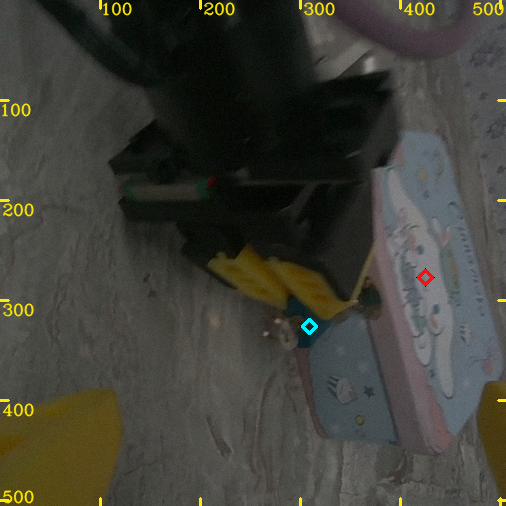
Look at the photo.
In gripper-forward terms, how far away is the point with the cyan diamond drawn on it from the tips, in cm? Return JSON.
{"estimate_cm": 8.8}
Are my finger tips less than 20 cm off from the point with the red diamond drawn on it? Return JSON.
{"estimate": true}
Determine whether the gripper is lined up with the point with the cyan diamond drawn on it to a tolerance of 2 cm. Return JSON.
{"estimate": false}
